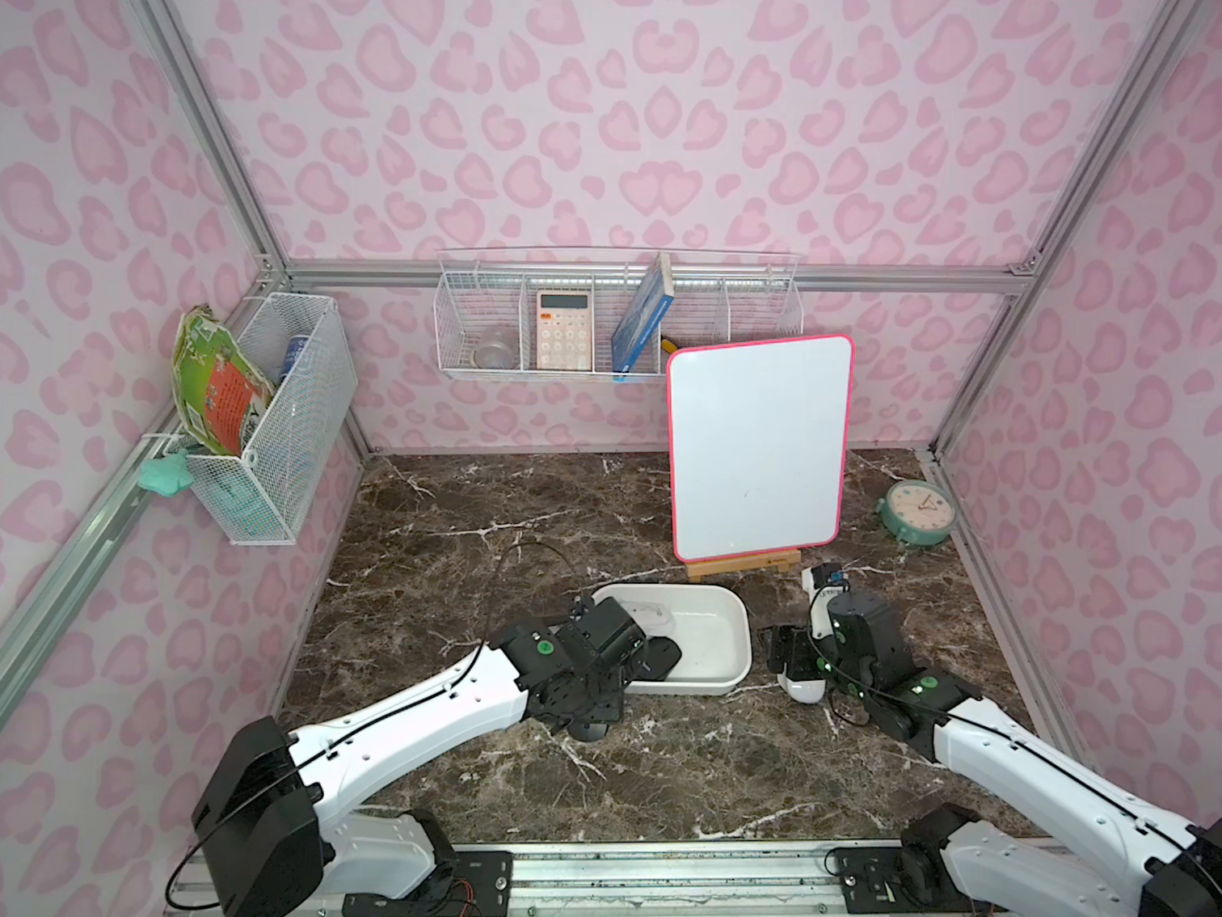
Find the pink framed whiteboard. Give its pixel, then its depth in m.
(759, 431), 0.906 m
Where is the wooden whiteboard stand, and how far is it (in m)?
(766, 561), 0.998 m
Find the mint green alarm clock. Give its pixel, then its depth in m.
(915, 513), 1.090 m
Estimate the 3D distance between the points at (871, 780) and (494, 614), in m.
0.61
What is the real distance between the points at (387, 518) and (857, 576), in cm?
85.3
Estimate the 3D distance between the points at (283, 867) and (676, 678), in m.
0.60
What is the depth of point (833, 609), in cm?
67.0
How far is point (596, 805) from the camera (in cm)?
81.4
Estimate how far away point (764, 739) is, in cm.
86.6
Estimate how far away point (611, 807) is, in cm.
81.2
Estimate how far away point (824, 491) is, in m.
0.97
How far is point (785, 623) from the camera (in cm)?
76.3
